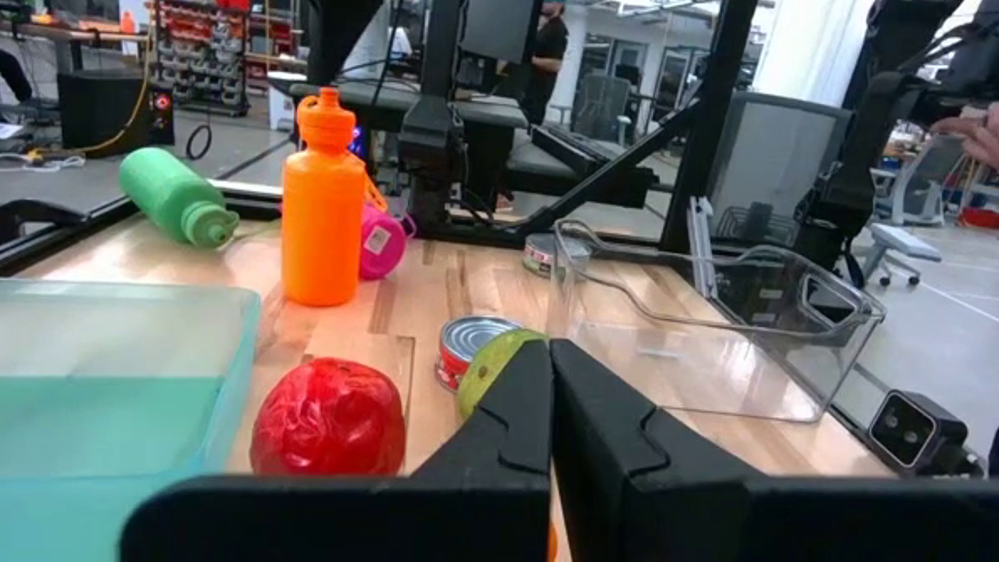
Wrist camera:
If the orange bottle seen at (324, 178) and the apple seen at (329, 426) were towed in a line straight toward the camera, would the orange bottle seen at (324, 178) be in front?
No.

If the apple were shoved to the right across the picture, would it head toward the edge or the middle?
The middle.

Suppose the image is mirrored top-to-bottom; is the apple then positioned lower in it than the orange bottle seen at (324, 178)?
No.

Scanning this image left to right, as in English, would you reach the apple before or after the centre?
Before.

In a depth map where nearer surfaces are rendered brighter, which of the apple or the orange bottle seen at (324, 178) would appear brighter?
The apple.

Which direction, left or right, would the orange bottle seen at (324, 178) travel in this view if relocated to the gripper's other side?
Right.

